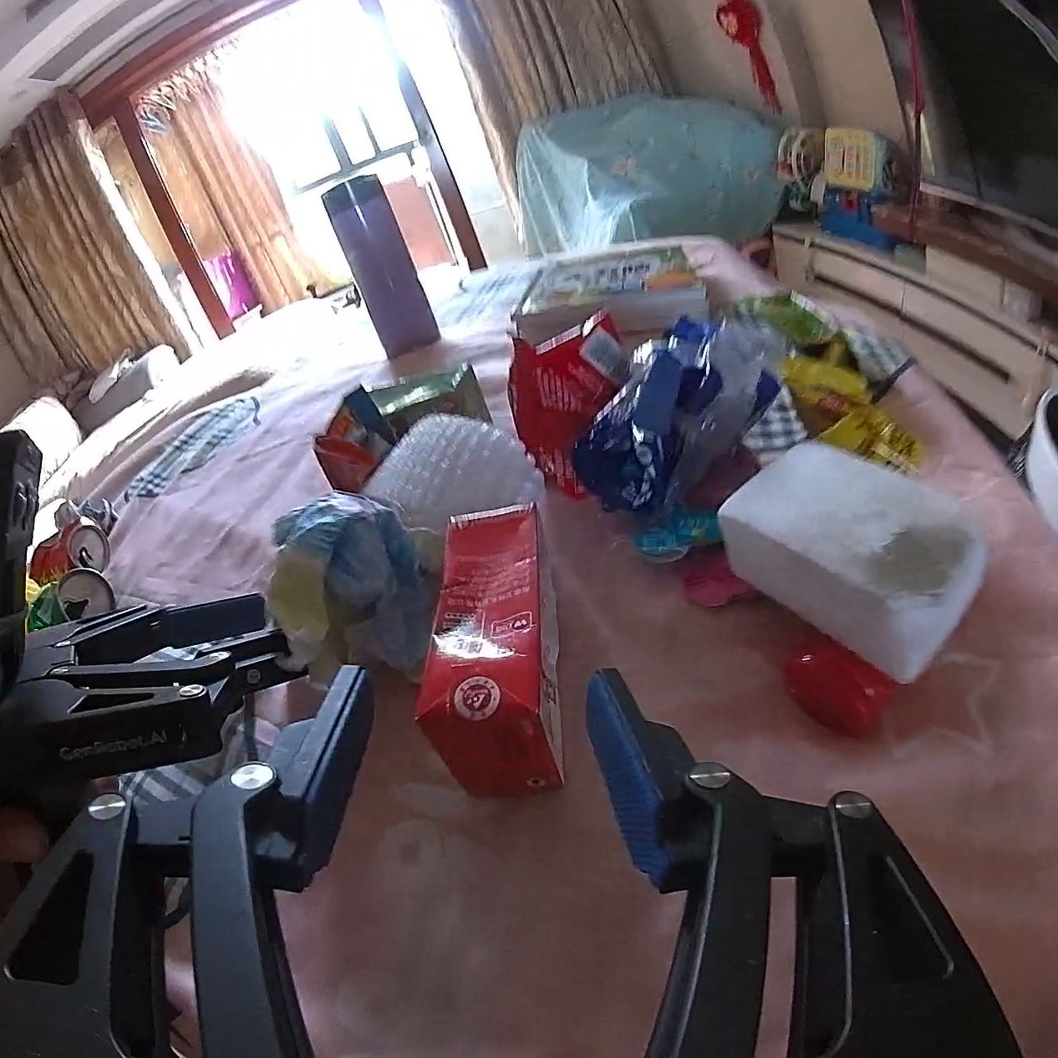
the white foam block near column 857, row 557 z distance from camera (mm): 102
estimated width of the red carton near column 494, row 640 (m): 0.030
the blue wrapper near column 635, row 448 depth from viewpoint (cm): 18.0
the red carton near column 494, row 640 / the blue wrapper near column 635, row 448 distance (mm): 94
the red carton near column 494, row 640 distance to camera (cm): 13.2
